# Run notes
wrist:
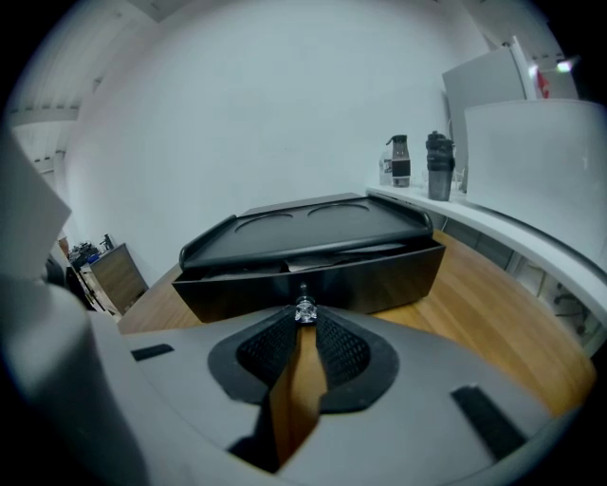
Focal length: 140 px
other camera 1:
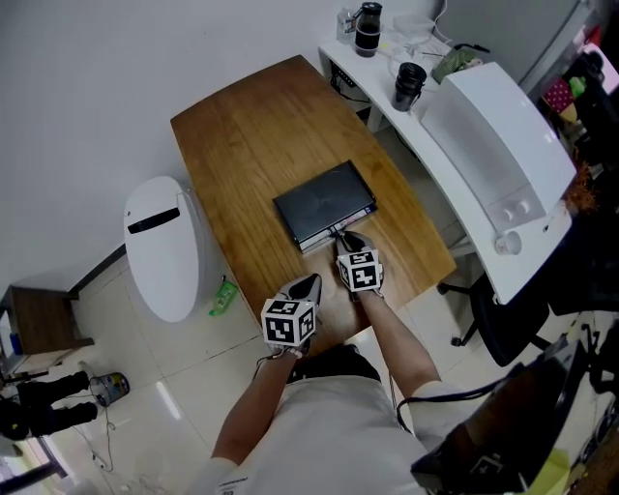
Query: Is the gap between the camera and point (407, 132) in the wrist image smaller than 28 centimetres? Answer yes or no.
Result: No.
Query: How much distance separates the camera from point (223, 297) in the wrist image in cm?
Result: 11.4
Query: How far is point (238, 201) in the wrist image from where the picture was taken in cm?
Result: 77.0
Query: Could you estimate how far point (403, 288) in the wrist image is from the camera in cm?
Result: 11.3
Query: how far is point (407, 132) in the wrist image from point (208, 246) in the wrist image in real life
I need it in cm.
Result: 102.7
